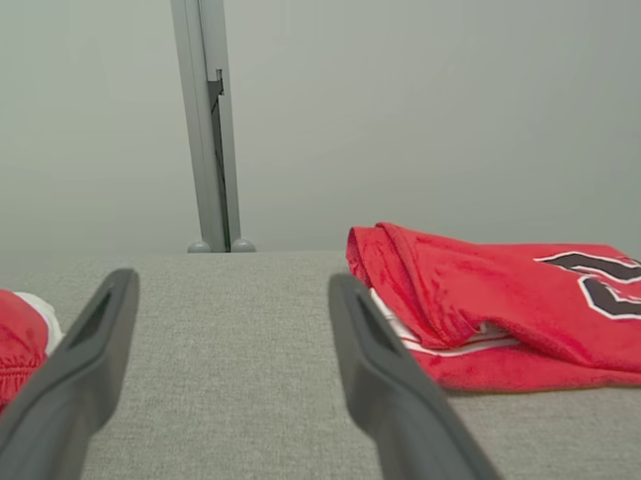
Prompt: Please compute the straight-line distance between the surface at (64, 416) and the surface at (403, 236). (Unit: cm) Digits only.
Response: 34.3

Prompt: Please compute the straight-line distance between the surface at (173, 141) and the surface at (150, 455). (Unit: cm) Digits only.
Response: 54.3

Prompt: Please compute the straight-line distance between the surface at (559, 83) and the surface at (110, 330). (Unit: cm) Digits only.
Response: 73.1

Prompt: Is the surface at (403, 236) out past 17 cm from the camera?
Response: Yes

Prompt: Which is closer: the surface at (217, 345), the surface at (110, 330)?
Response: surface at (110, 330)

